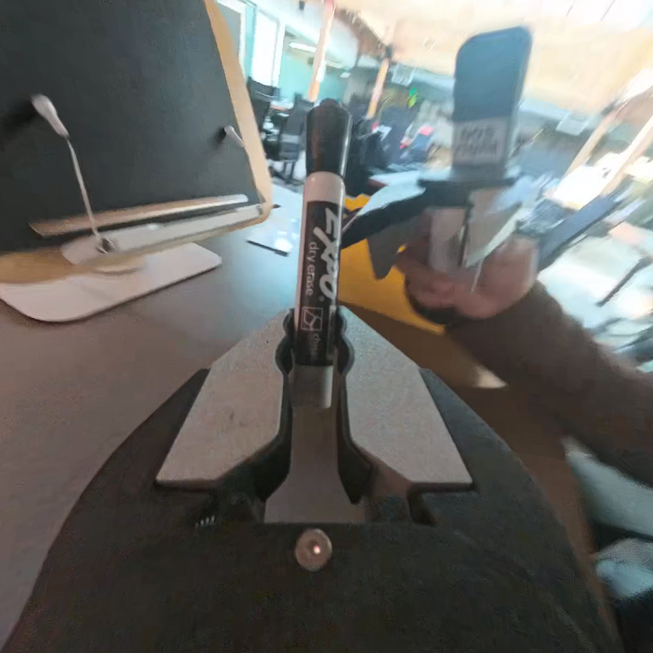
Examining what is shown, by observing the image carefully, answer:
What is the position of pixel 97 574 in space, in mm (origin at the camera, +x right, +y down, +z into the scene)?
(-38, 41, 47)

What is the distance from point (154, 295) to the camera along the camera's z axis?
1.066 feet

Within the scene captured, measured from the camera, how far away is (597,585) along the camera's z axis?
0.206m

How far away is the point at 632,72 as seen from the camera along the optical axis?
4.457 metres

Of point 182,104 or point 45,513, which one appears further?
point 182,104

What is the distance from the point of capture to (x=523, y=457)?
276mm

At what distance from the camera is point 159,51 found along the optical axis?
0.272 meters

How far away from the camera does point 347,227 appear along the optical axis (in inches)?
7.35

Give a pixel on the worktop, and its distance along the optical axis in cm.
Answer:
(72,386), 21.3 cm

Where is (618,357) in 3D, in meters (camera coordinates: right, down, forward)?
(0.278, 0.030, 0.298)

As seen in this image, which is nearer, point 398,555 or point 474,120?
point 398,555

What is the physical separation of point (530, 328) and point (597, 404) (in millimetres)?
90

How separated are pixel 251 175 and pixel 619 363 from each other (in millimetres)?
434

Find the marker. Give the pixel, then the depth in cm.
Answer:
(320, 250), 11.9 cm

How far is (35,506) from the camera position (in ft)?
0.500

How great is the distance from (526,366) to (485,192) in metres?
0.187

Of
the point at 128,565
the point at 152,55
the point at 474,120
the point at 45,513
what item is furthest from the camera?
the point at 152,55

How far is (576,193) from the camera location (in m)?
4.790

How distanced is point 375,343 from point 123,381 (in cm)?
21.6
